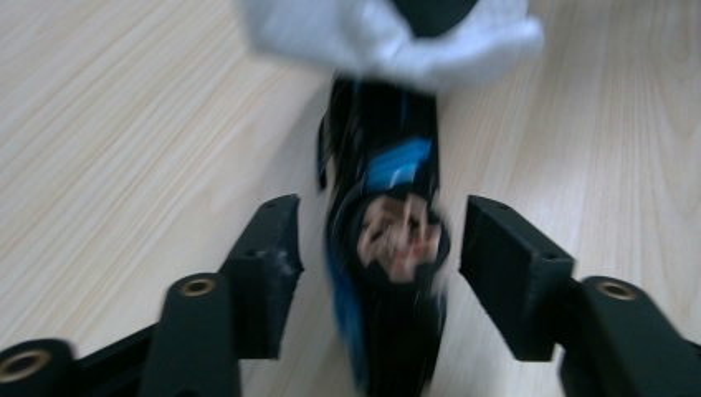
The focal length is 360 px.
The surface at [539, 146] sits 6.4 inches from the camera.
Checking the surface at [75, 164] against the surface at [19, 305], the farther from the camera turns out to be the surface at [75, 164].
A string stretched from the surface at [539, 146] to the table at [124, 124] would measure 8.0 inches.
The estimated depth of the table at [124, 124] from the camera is 7.1 inches.
